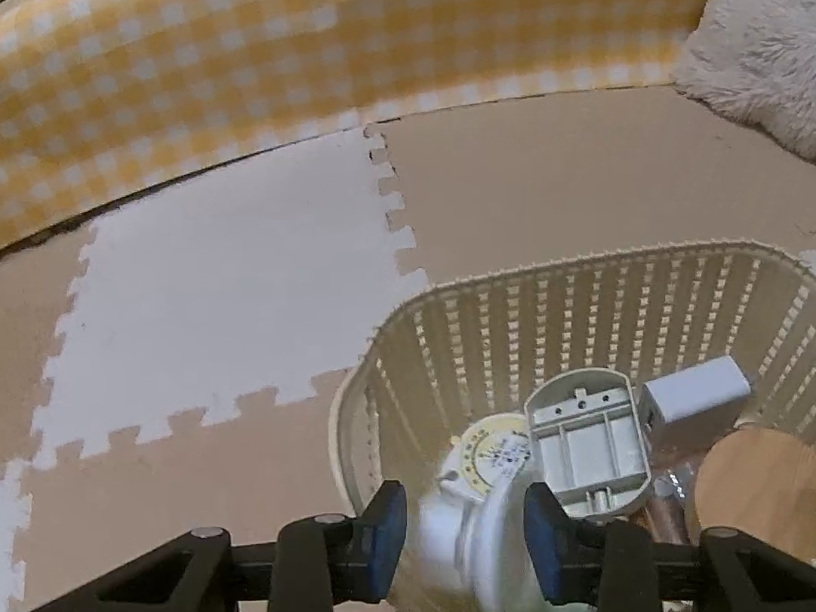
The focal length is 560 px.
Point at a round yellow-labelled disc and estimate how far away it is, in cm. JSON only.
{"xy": [493, 450], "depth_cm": 25.3}
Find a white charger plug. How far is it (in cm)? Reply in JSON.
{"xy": [694, 406], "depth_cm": 22.9}
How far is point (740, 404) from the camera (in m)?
0.23
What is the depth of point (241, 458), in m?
0.29
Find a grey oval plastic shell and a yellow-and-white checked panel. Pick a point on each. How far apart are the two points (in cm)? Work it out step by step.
Grey oval plastic shell: pixel (591, 448), depth ≈ 23.5 cm
Yellow-and-white checked panel: pixel (315, 16), depth ≈ 38.3 cm
Difference across the image ≈ 36.3 cm
Depth difference = 38.3 - 23.5 = 14.8 cm
Distance = √(difference across the image² + depth difference²) = √(36.3² + 14.8²) = 39.2 cm
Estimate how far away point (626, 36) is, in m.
0.48
